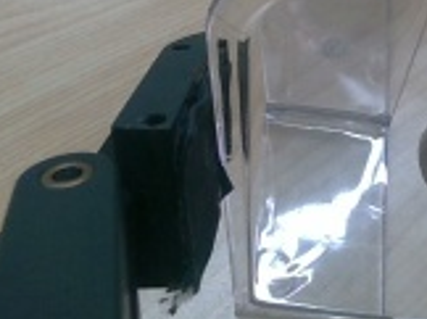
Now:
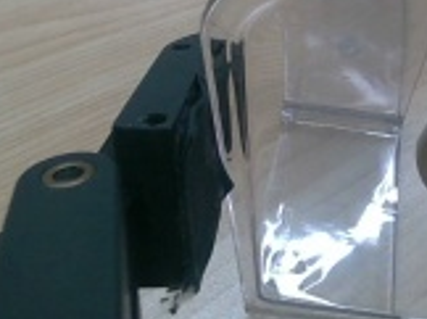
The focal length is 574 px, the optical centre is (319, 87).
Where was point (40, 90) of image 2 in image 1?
out of view
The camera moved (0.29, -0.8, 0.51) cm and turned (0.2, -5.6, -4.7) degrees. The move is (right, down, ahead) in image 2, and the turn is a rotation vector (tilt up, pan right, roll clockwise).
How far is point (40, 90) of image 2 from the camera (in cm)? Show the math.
In image 1: out of view, so can't triangulate
Depth by eye ≈ 22.6 cm
